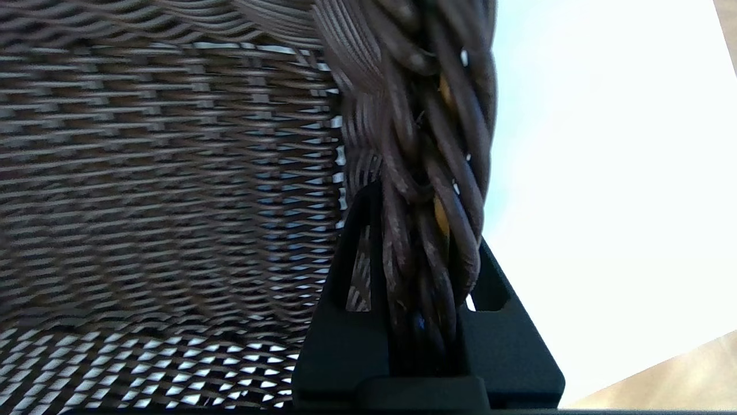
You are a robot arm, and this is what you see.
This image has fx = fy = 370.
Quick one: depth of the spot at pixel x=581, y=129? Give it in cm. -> 20
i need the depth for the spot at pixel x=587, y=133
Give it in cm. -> 20
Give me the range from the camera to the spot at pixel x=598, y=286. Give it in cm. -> 24
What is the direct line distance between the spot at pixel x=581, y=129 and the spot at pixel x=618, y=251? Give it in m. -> 0.09
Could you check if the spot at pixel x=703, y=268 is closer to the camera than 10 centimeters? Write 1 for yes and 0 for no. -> 0
